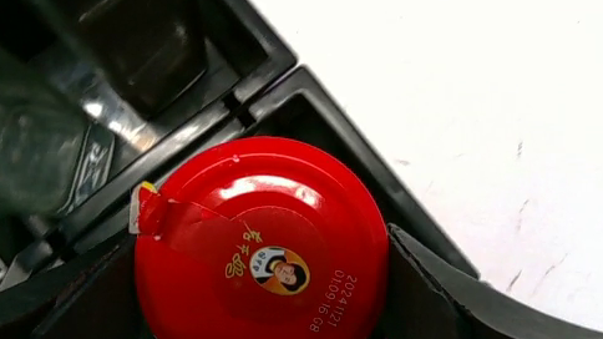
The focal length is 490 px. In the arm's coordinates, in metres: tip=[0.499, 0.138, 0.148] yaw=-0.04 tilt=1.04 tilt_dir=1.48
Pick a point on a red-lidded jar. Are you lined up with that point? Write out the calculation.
Red-lidded jar: pixel (263, 279)
Going straight down, the gripper lands at: (266, 234)
Offset right in the picture ≈ -0.003 m
Offset up in the picture ≈ -0.012 m
Picture right, in the arm's axes = (cos(yaw), sin(yaw)) = (cos(-0.04), sin(-0.04)) = (0.999, -0.040)
Picture up, in the arm's axes = (-sin(yaw), cos(yaw)) = (0.040, 0.999)
Move = offset right × picture right + offset up × picture up = -0.003 × (0.999, -0.040) + (-0.012) × (0.040, 0.999) = (-0.003, -0.012) m
New position = tip + move = (0.499, 0.138) + (-0.003, -0.012) = (0.496, 0.126) m
Distance to move = √((-0.003)² + (-0.012)²) = 0.012 m
Lined up (within 0.02 m)? 0.012 < 0.02, so yes
